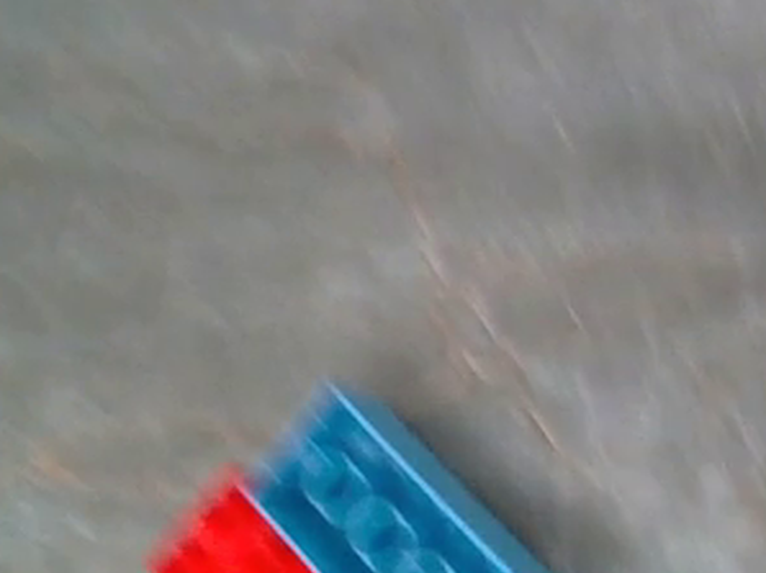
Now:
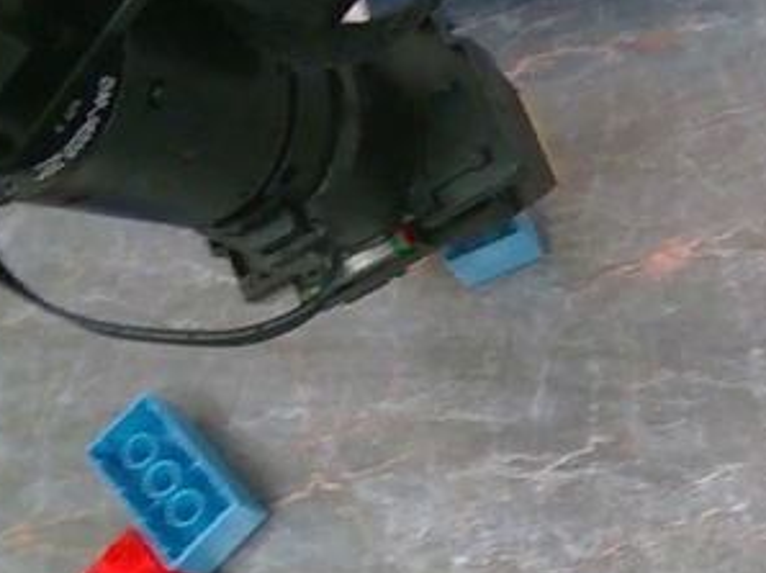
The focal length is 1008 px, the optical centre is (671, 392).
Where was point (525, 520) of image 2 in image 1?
out of view
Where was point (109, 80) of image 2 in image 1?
moved
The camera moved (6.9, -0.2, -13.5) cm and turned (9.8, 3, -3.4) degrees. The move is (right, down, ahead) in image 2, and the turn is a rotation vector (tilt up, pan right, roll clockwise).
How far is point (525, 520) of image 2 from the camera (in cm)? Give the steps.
Same point in image 1: out of view, so can't triangulate
Estimated depth ≈ 34.7 cm
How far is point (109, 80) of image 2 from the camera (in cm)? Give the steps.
Same point in image 1: it moved, so can't triangulate
Estimated depth ≈ 18.7 cm
